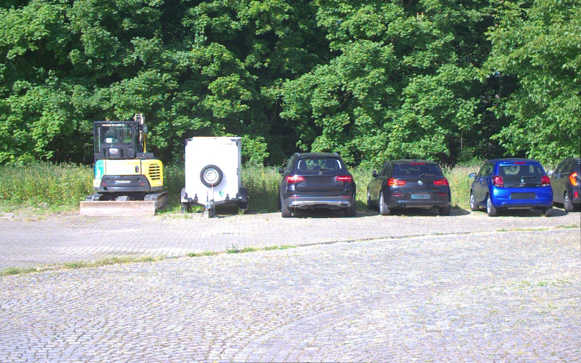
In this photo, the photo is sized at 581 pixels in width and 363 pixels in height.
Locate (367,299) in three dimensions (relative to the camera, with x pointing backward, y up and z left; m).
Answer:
(-11.26, -1.31, -0.86)

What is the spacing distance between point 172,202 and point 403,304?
62.7ft

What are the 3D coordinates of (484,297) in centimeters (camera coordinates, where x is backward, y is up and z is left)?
(-1126, -129, -213)

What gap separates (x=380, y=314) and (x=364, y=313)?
0.26 metres

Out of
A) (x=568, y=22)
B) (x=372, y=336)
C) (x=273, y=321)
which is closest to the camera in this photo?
(x=372, y=336)

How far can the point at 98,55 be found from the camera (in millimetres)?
37900

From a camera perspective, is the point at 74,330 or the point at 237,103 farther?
the point at 237,103

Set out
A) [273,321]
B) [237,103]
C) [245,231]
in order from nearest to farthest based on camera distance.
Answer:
[273,321] → [245,231] → [237,103]

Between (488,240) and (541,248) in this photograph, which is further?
(488,240)

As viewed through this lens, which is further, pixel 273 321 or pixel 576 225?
pixel 576 225

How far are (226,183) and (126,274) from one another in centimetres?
1278

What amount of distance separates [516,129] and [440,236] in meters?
19.0

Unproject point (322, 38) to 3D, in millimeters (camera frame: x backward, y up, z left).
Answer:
(-46618, 6210, -1512)

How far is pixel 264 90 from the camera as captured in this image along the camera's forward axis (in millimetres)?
39599

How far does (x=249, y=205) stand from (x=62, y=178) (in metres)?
6.80

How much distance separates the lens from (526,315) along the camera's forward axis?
9807 millimetres

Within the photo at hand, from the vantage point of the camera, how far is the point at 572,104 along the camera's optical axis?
36.5m

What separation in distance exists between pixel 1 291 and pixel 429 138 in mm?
28358

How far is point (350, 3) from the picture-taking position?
39.0 m

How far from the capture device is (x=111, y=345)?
8.52 m

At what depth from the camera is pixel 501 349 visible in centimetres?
802

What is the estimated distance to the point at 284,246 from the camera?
60.0 feet

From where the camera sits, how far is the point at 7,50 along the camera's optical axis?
37.8 metres
